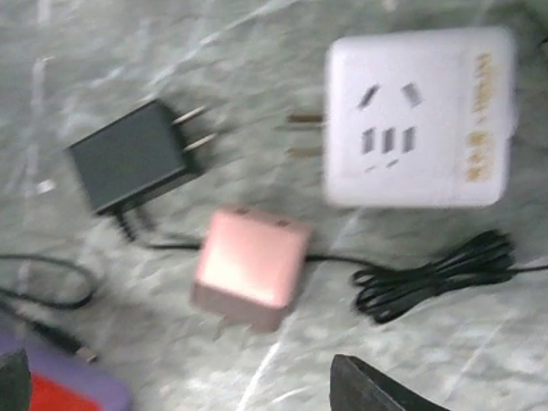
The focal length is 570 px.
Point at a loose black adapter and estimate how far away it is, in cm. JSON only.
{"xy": [135, 157], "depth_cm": 24.7}
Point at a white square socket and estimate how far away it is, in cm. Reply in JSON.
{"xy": [420, 118], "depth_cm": 18.4}
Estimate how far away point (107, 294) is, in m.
0.29
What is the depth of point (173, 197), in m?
0.27
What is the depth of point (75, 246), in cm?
28.9
